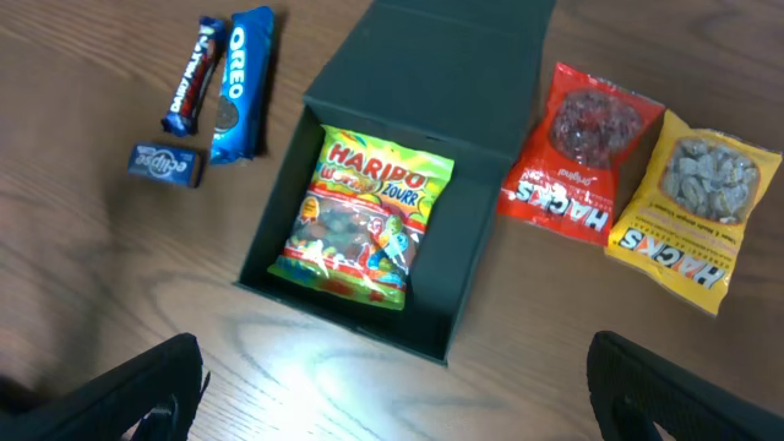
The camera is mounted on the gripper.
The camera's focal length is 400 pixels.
In a frame centered on the blue Oreo packet near 238,121 with image x pointing right, is the x coordinate of the red packet near 561,181 positive or negative?
(A) negative (B) positive
(B) positive
To make the red packet near 561,181 bump the blue Oreo packet near 238,121 by a sideways shove, should the shove go leftward or rightward, as the camera sees it?
(A) leftward (B) rightward
(A) leftward
